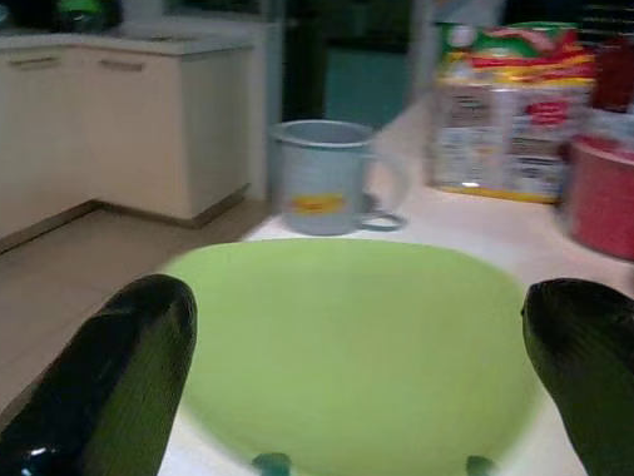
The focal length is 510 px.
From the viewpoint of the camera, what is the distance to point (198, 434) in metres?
0.220

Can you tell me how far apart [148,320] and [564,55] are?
522 millimetres

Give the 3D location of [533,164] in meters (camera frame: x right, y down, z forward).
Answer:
(0.212, -0.072, 0.498)

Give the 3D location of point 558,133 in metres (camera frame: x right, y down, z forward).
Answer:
(0.228, -0.099, 0.480)

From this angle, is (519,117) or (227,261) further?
(519,117)

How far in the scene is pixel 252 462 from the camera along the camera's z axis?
0.207 metres

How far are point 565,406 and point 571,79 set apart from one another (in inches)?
18.10

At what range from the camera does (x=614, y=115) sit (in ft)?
1.533

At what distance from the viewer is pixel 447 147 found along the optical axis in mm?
518

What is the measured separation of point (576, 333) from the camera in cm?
8.2

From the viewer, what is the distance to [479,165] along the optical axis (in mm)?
515

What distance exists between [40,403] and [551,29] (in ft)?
1.999

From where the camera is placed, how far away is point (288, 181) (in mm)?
412

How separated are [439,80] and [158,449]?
0.485m

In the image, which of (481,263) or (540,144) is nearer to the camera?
(481,263)

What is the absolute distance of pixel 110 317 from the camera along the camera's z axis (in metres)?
0.076

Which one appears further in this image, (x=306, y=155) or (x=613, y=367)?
(x=306, y=155)

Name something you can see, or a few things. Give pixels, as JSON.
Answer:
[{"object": "plate", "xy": [353, 358]}]
